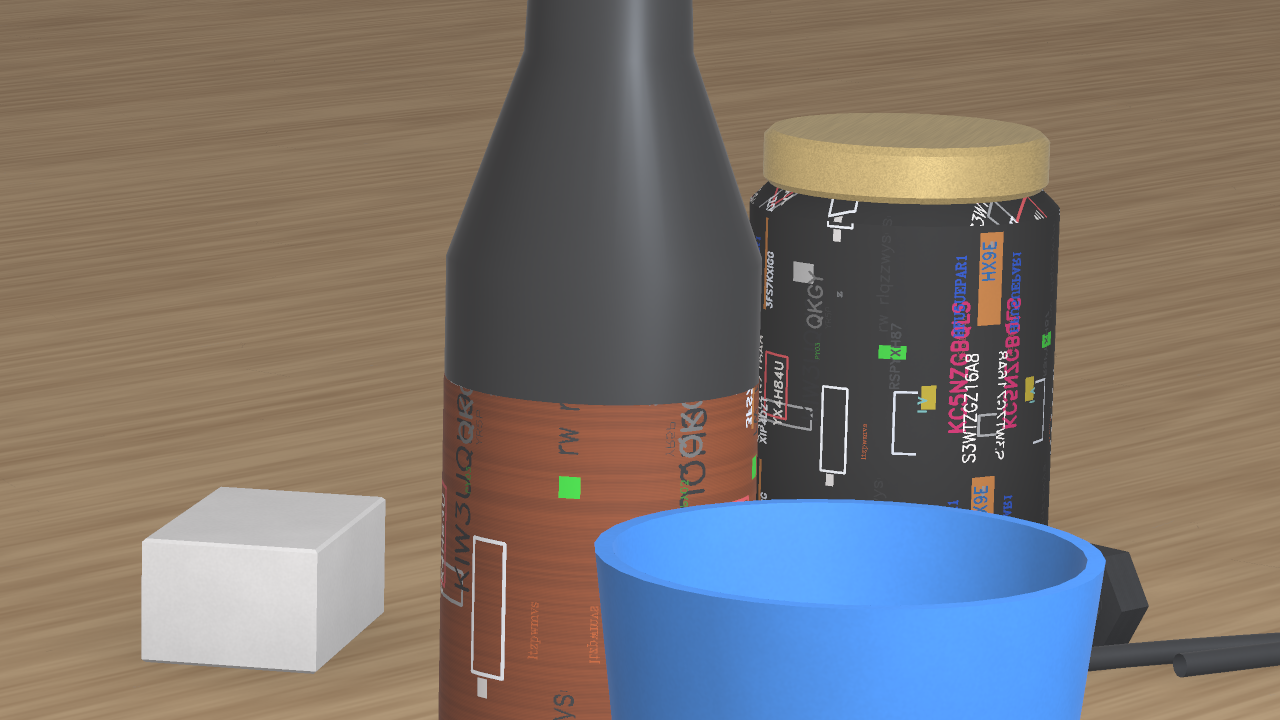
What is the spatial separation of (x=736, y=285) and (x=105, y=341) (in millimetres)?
730

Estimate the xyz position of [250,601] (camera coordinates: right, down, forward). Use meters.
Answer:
(-0.094, 0.058, 1.156)

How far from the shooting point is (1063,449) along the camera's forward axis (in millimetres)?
1454

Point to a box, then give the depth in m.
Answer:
(263,579), 1.154 m

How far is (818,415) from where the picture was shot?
4.187 feet

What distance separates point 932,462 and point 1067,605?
49.5 centimetres

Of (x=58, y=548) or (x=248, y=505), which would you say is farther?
(x=58, y=548)

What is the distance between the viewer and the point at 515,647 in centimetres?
90.0

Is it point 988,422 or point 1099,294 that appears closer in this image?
point 988,422

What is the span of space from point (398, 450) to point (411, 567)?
0.519ft

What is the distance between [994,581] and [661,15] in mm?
133

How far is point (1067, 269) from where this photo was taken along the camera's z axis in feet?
5.902

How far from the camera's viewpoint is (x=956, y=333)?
1267 millimetres

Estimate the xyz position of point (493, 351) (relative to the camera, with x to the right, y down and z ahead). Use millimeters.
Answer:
(-27, -2, 894)

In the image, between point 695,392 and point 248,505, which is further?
point 248,505

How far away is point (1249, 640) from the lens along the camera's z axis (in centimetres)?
119.2

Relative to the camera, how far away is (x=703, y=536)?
0.831m

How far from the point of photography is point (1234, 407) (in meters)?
1.529
